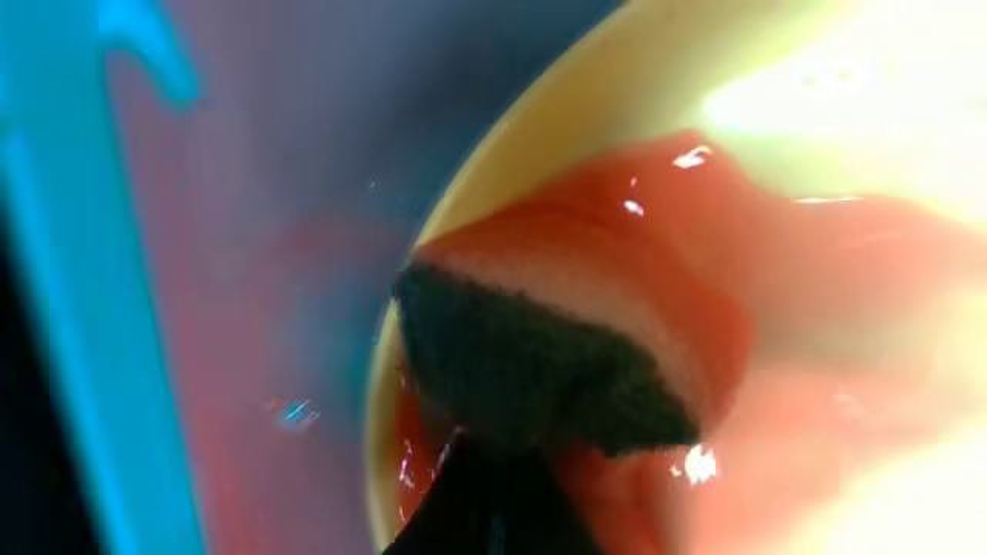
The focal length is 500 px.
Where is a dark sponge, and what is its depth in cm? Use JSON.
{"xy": [543, 378], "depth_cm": 8.4}
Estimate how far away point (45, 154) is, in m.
0.10
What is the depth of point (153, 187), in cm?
10.8
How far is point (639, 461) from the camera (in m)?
0.10
